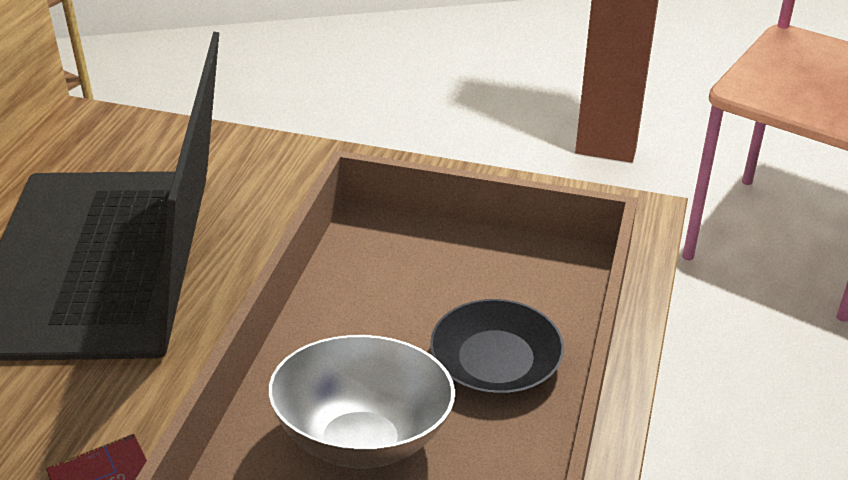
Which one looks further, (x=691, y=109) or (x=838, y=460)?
(x=691, y=109)

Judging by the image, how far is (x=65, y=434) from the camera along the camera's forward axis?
115.0 cm

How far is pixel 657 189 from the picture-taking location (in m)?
2.86

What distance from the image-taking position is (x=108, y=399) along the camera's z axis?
118.9cm

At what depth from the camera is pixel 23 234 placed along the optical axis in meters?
1.40

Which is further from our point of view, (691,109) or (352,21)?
(352,21)

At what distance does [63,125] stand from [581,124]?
64.19 inches

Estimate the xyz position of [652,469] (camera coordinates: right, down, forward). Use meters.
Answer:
(0.450, 0.452, 2.135)

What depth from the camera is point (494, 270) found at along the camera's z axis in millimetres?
1355

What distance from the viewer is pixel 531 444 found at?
3.728ft

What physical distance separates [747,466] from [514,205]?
103.5 cm

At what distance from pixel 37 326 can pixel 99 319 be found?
0.07 meters

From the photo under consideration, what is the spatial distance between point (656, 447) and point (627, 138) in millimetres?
1010

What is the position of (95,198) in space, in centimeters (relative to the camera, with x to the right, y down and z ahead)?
(-44.1, -5.6, 145.6)

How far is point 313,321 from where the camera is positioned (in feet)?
4.21

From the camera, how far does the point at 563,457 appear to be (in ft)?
3.68

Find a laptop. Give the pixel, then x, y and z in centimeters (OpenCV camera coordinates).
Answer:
(104, 253), at (-40.2, 1.7, 136.5)

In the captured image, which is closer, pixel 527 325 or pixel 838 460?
pixel 527 325
